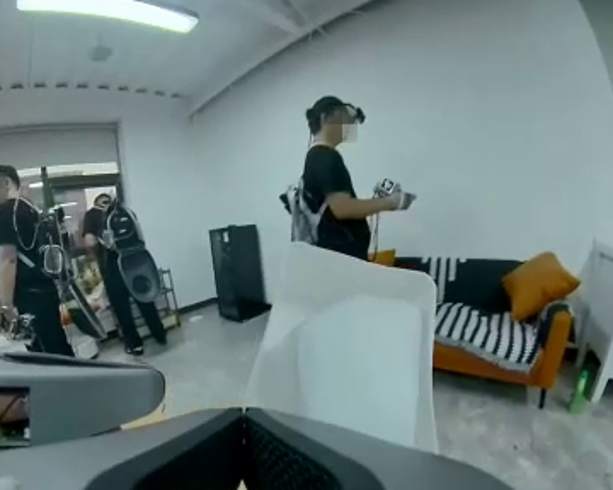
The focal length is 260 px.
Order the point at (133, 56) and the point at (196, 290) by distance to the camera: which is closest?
That's the point at (133, 56).
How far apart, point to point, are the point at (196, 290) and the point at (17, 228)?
I'd say 2.56 m.
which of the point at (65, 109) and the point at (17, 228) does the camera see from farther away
I'd go with the point at (65, 109).
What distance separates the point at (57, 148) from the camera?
Around 1.96 m.
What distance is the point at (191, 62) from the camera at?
It's about 2.31 m away.
